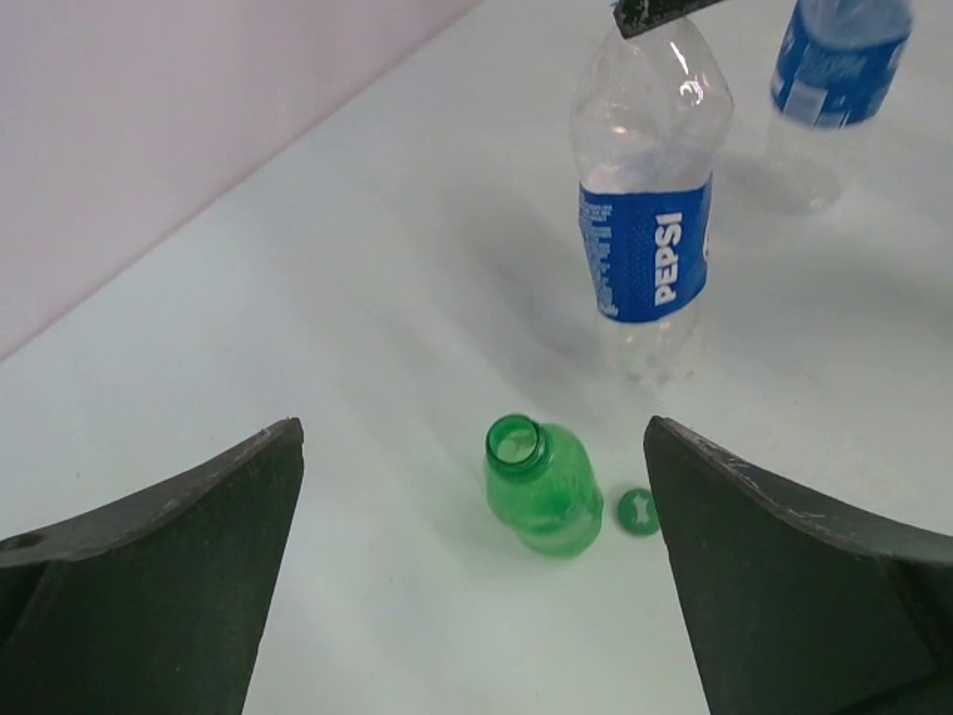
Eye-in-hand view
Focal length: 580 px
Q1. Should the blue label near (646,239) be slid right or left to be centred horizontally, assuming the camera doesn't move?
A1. left

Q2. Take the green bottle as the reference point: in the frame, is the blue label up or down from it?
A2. up

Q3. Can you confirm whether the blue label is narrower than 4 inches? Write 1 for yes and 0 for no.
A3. 1

